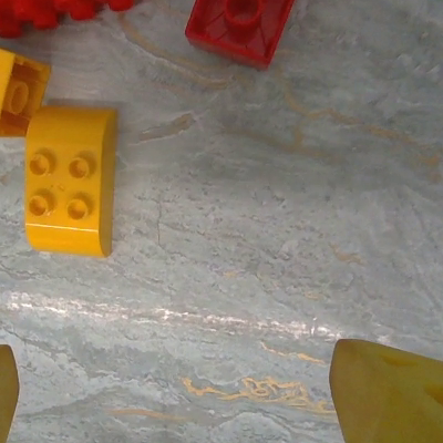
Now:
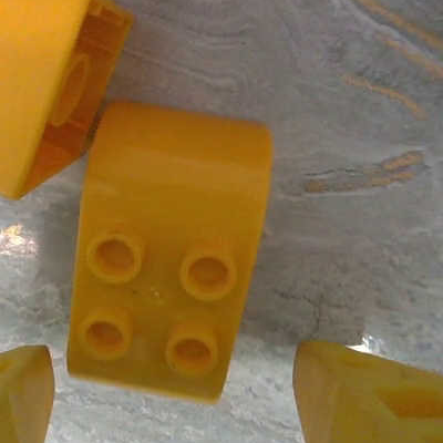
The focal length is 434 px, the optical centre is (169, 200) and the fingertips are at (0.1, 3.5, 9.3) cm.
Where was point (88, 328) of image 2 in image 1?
[30, 203]
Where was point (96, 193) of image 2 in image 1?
[31, 139]
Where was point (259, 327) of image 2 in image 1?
[131, 218]
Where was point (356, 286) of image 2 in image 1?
[175, 188]
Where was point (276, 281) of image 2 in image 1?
[135, 190]
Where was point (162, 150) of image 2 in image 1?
[58, 119]
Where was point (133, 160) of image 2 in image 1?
[45, 123]
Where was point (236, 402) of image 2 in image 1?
[126, 267]
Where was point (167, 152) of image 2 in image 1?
[61, 119]
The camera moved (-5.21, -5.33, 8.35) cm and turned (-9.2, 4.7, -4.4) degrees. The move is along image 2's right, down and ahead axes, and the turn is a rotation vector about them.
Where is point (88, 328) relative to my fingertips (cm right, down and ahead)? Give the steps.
Same point in image 1: (30, 203)
Lens distortion: small
With the camera's turn undone = (30, 203) rotated by (9.2, -4.7, 4.4) degrees = (-10, 119)
Disparity in y = 119 − 328 = -209 px
Pixels from centre = 119 − 200 = -81 px
Depth = (focal length × move down − pixels from centre × move ahead) / disparity = (434 × (-5.33) − (-81) × 8.35) / (-209) = (-2313.22 − (-676.35)) / (-209) = -1636.87 / (-209) = 7.8 cm
Right of the camera = (x − centre x) × depth / focal length = (88 − 169) × 7.8 / 434 = -1.5 cm
Down from the camera = (y − centre y) × depth / focal length = (328 − 200) × 7.8 / 434 = 2.3 cm
From the fingertips = (right, down, depth) − fingertips = (-1.5, 2.3, 7.8) − (0.1, 3.5, 9.3) = (-1.6, -1.2, -1.5) cm
Would the fingertips close on that exact spot? no
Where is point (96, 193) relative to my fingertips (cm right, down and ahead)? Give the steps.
Same point in image 1: (31, 139)
Lens distortion: small
With the camera's turn undone = (31, 139) rotated by (9.2, -4.7, 4.4) degrees = (-7, 50)
Disparity in y = 50 − 193 = -143 px
Pixels from centre = 50 − 200 = -150 px
Depth = (focal length × move down − pixels from centre × move ahead) / disparity = (434 × (-5.33) − (-150) × 8.35) / (-143) = (-2313.22 − (-1252.5)) / (-143) = -1060.72 / (-143) = 7.4 cm
Right of the camera = (x − centre x) × depth / focal length = (96 − 169) × 7.4 / 434 = -1.2 cm
Down from the camera = (y − centre y) × depth / focal length = (193 − 200) × 7.4 / 434 = -0.1 cm
From the fingertips = (right, down, depth) − fingertips = (-1.2, -0.1, 7.4) − (0.1, 3.5, 9.3) = (-1.3, -3.6, -1.9) cm
Would the fingertips close on that exact spot? no
